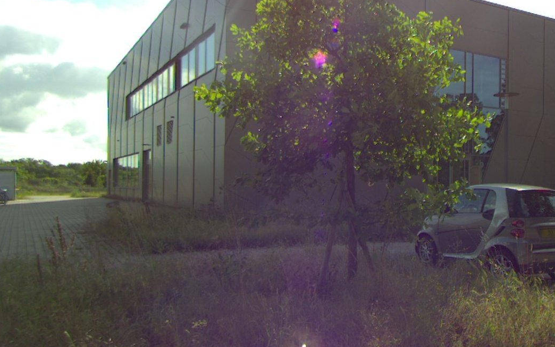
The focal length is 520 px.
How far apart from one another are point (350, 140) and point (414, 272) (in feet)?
10.4

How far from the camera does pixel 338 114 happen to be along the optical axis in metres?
5.53

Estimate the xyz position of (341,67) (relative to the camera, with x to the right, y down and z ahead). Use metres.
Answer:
(0.75, -1.18, 6.07)

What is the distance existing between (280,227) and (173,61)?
1682 centimetres

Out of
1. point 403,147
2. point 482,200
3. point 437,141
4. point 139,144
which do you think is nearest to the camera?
point 437,141

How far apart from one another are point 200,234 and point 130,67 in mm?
27475

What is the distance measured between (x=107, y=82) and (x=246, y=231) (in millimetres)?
37804

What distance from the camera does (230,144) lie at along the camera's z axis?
19368 millimetres

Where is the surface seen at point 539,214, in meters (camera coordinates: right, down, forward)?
(4.08, 0.61, 7.83)

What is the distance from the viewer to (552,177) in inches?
1076

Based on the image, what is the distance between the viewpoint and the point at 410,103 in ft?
19.4

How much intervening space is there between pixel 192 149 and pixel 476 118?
1766 cm

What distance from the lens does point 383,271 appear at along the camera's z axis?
6612 mm

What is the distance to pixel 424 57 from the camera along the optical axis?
6.18m

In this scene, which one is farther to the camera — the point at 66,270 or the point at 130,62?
the point at 130,62

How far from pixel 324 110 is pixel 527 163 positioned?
23970 mm

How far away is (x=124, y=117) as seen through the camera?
3755cm

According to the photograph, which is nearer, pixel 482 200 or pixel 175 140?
pixel 482 200

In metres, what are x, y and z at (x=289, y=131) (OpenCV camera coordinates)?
(0.14, -0.46, 6.00)

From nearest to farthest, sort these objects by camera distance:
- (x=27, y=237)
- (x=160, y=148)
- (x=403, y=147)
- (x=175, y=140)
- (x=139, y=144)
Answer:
(x=403, y=147)
(x=27, y=237)
(x=175, y=140)
(x=160, y=148)
(x=139, y=144)

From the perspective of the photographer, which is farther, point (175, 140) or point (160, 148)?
point (160, 148)

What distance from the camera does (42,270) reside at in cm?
606

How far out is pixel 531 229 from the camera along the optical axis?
25.5 feet
